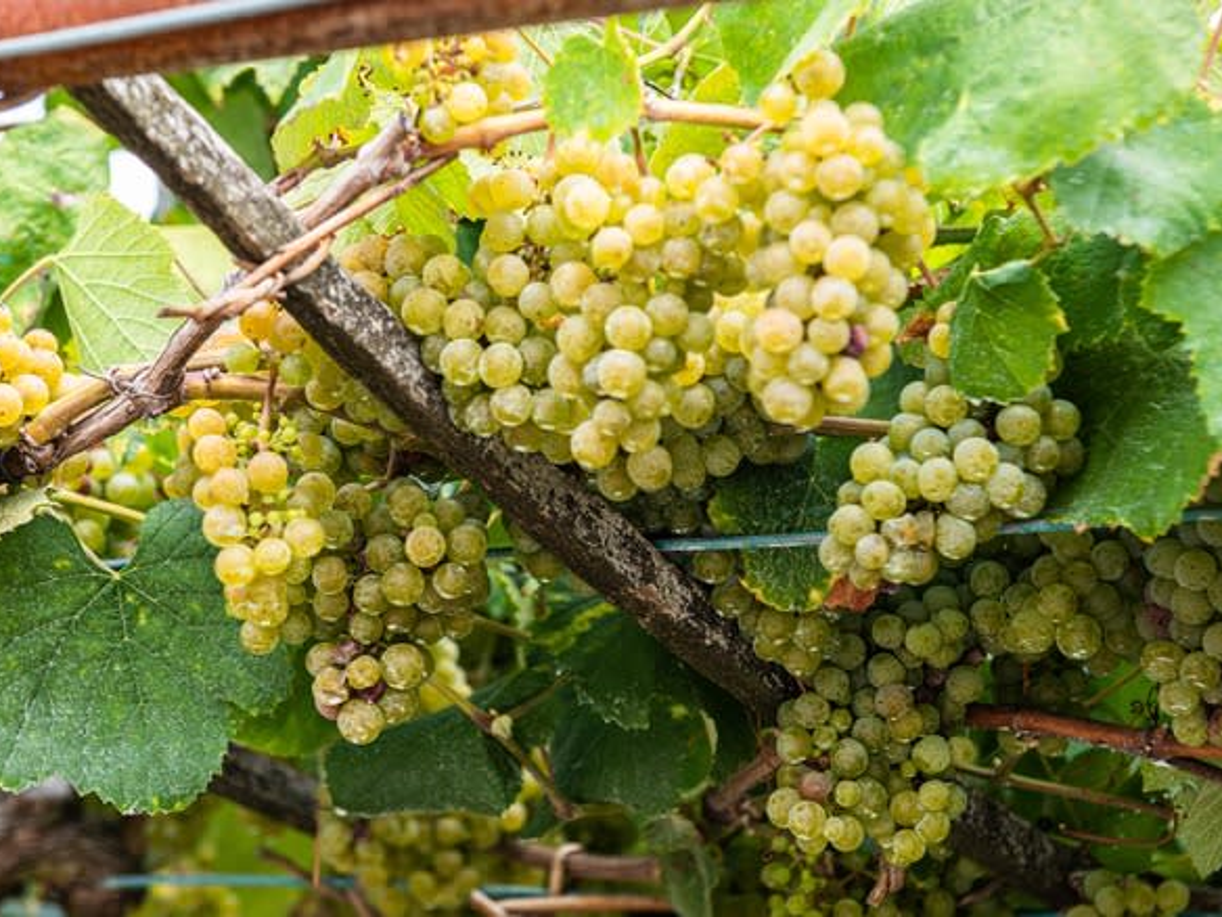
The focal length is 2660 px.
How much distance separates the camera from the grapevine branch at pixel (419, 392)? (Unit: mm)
I'd estimate 820 millimetres.
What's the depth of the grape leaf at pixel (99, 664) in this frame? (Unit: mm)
I'd say 935 millimetres.
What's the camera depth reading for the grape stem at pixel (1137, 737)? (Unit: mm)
The grape stem at pixel (1137, 737) sits about 880 millimetres away.
